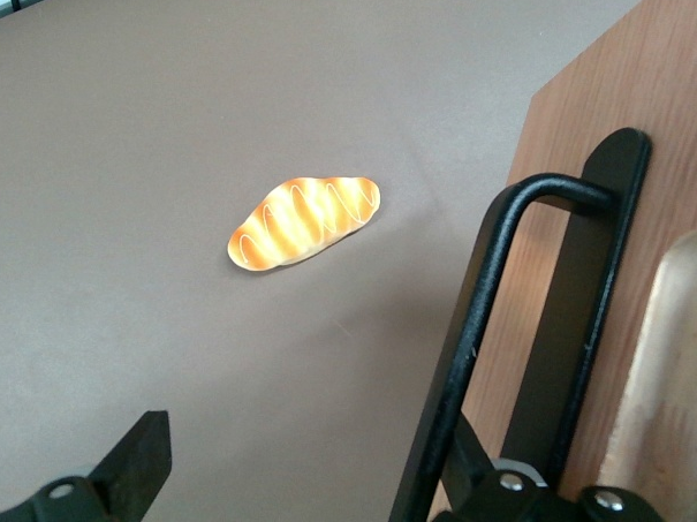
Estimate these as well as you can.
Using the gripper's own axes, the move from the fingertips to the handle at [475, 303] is 5 cm to the right, 4 cm up and 4 cm back.
